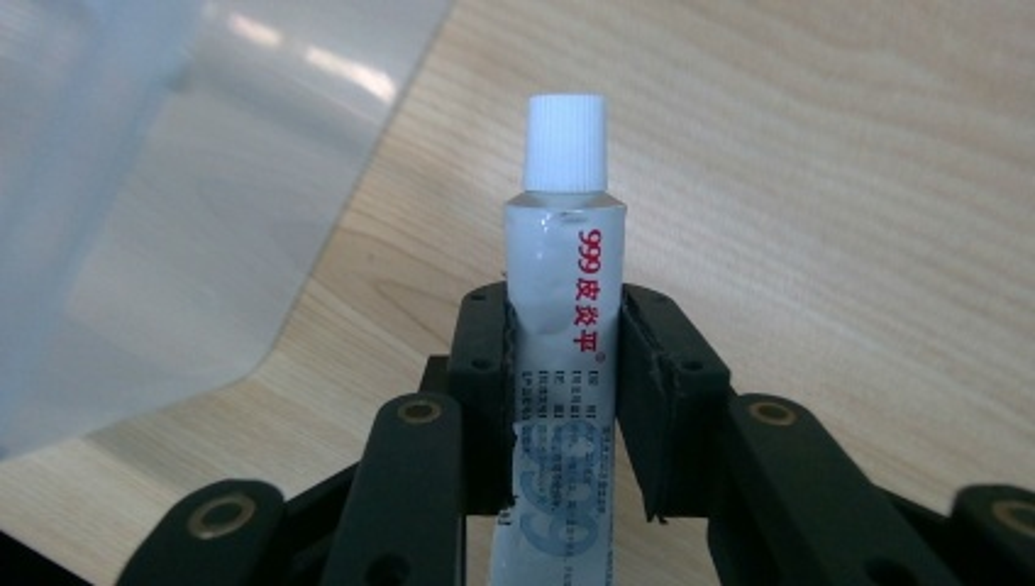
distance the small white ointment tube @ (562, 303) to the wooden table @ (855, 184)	4.8 inches
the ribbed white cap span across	0.5 inches
